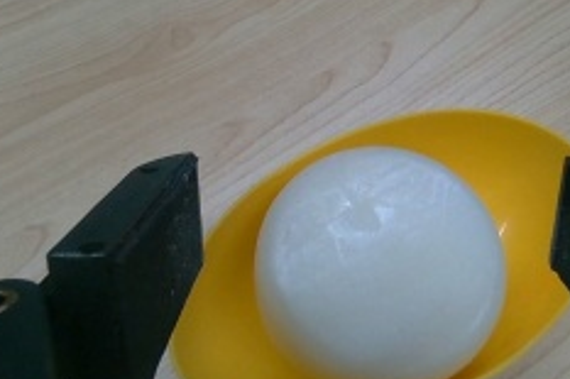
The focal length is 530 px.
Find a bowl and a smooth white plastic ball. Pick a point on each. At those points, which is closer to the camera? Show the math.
Bowl: pixel (502, 152), depth ≈ 16.7 cm
Smooth white plastic ball: pixel (380, 255), depth ≈ 12.9 cm
Depths: 12.9 < 16.7
Closer: smooth white plastic ball
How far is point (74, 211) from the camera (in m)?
0.203
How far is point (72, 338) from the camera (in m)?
0.068
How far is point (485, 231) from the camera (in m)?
0.135
